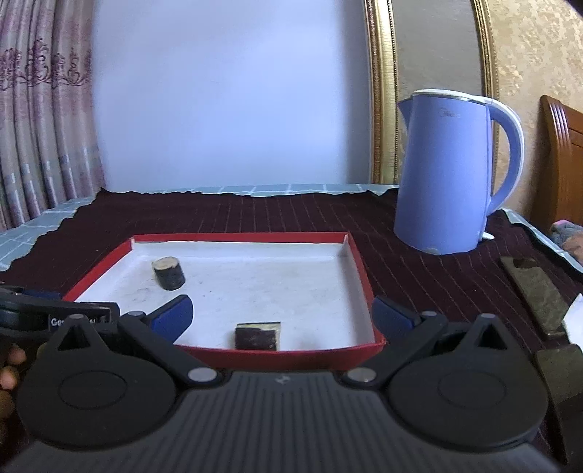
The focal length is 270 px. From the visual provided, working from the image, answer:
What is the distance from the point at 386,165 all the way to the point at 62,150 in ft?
4.268

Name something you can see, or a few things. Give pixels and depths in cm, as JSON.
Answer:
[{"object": "dark cane-like stub", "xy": [168, 273], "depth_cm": 28.6}, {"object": "blue kettle", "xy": [448, 175], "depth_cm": 30.6}, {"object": "red-rimmed white tray", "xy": [359, 262], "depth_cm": 27.8}]

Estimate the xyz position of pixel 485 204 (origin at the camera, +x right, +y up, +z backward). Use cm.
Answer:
(30.0, 4.0, -31.8)

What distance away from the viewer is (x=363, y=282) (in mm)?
254

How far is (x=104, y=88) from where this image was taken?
36.11 inches

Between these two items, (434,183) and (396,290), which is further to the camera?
(434,183)

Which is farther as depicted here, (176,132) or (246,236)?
(176,132)

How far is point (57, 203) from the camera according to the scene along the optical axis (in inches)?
33.09

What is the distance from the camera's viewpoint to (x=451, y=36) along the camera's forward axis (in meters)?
0.515

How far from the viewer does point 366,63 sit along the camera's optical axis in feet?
2.308

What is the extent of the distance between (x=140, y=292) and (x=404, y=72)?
2.604 feet

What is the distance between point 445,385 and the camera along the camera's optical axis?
0.046 m

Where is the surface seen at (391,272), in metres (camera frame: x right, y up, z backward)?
(0.132, -0.050, -0.310)

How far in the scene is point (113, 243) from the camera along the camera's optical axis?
42.2cm

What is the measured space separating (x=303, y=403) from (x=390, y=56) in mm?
801

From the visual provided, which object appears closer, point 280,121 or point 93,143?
point 280,121

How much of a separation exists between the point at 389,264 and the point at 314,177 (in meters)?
0.628

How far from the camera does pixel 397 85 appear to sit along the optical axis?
0.628 meters
